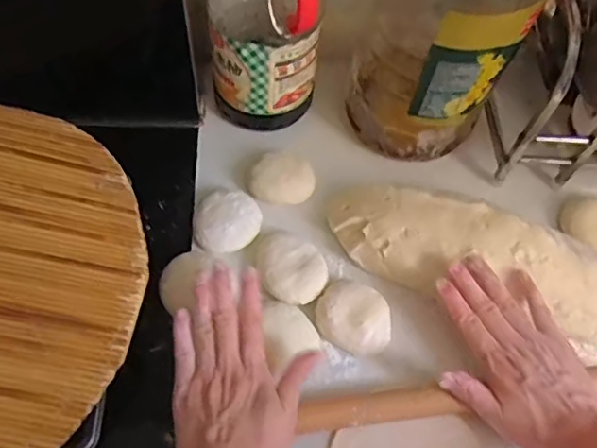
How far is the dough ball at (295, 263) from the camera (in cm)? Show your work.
Opposite edges: (254, 266), (327, 266)
True size ≈ 7.1 cm
Apparent size = 327 − 254 = 73 px
Focal length ≈ 570 px
Depth = focal length × true size ÷ apparent size = 570 × 7.1 ÷ 73 = 55.4 cm
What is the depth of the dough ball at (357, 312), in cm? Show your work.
Opposite edges: (315, 317), (390, 317)
True size ≈ 7.1 cm
Apparent size = 390 − 315 = 75 px
Depth = focal length × true size ÷ apparent size = 570 × 7.1 ÷ 75 = 54.0 cm
